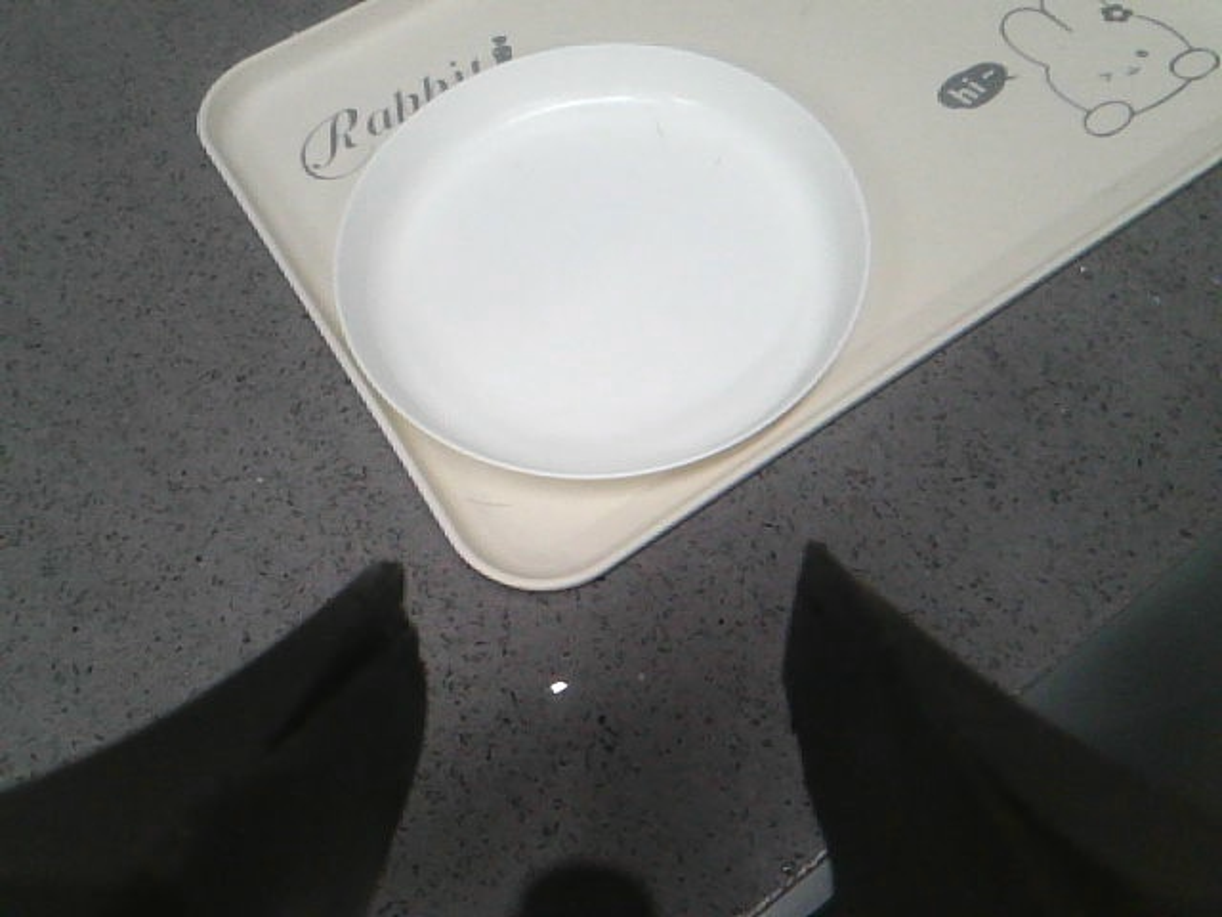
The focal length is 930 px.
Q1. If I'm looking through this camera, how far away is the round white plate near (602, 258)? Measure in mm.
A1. 337

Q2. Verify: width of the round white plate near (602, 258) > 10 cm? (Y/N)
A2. Y

